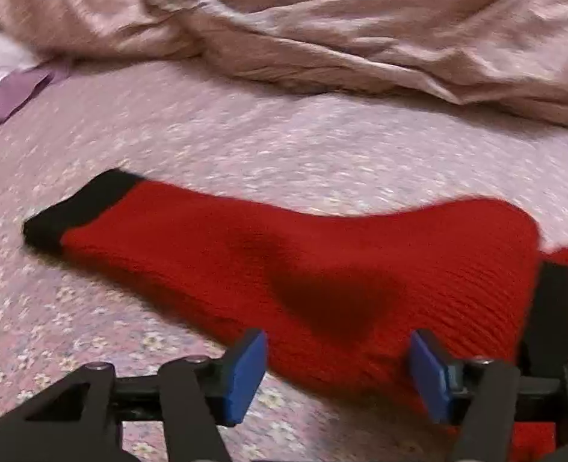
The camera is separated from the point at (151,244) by 10.8 in.
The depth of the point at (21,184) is 13.4 in.
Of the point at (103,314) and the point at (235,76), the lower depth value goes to the point at (103,314).
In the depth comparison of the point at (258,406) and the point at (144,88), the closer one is the point at (258,406).
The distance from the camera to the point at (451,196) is 14.3 in.
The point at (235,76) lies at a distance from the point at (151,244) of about 12.5 in.
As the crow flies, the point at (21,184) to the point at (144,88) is 8.2 in.
